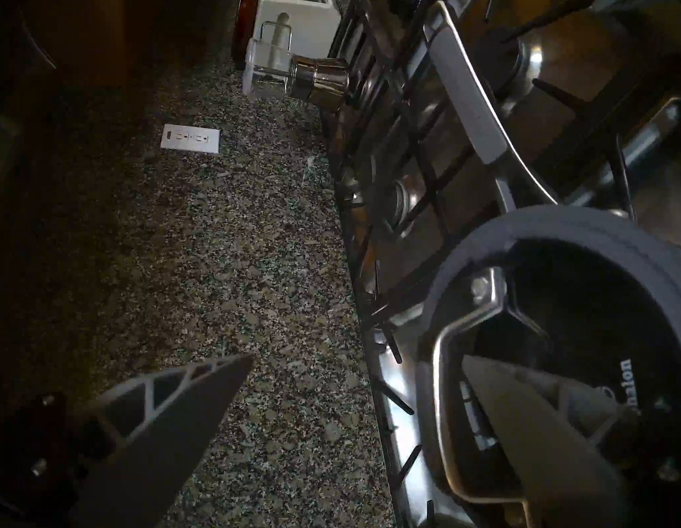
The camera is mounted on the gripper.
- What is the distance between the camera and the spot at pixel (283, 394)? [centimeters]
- Approx. 47.9 centimeters
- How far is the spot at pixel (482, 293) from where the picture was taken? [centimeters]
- Approx. 12.8 centimeters
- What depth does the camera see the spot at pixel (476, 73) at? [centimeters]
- Approx. 15.7 centimeters
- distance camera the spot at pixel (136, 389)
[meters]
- Approx. 0.073 meters
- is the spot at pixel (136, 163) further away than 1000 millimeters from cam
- No
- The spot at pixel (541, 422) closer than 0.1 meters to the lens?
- Yes
